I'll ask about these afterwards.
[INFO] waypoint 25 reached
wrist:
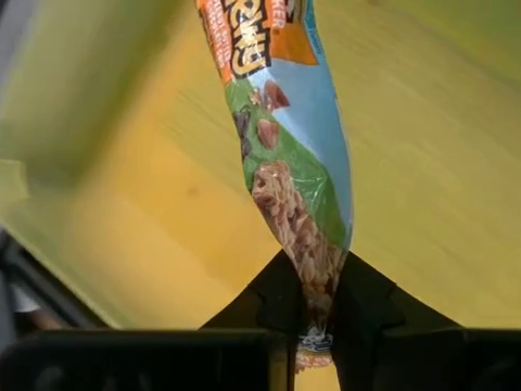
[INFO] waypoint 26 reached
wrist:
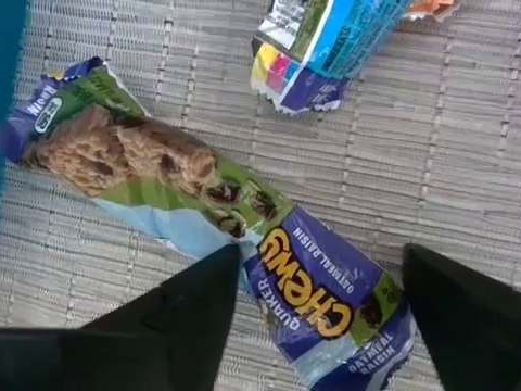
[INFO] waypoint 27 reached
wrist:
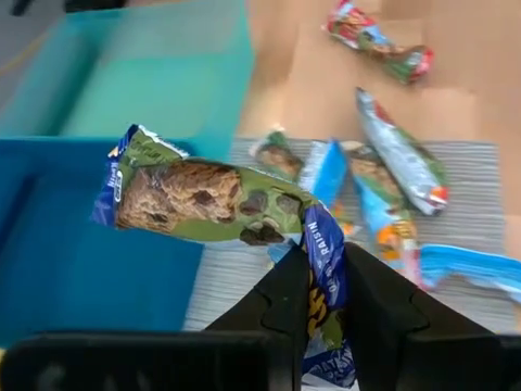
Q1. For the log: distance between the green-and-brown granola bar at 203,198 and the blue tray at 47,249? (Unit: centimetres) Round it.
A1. 34cm.

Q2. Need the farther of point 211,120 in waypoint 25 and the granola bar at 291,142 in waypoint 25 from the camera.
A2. Point 211,120 in waypoint 25.

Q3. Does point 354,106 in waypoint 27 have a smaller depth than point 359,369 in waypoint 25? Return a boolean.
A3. False

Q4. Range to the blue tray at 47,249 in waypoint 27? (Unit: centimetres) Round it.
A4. 38cm.

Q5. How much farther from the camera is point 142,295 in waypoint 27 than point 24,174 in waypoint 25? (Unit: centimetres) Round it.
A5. 15cm.

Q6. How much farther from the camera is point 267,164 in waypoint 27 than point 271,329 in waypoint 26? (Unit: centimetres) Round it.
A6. 24cm.

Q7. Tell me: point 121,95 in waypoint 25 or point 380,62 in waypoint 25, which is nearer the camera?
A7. Point 380,62 in waypoint 25.

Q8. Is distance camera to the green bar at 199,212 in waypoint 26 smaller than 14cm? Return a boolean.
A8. True

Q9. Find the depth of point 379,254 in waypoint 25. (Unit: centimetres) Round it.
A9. 17cm.

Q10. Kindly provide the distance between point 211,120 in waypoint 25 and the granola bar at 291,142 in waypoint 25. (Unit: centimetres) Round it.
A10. 11cm.

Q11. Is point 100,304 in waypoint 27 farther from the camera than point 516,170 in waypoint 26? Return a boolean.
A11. True

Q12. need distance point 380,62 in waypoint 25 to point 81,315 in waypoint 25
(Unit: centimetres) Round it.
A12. 21cm.

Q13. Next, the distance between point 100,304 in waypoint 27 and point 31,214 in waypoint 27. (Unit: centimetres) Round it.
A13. 15cm.

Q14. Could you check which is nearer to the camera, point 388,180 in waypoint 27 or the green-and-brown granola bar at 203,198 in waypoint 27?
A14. The green-and-brown granola bar at 203,198 in waypoint 27.

